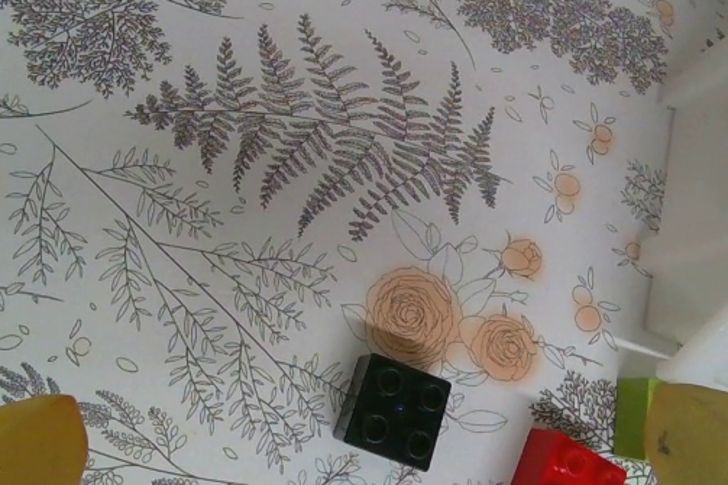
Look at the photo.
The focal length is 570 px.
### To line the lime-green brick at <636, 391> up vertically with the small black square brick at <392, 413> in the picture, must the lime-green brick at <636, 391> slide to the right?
No

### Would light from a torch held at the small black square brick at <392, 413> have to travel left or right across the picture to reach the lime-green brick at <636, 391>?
Right

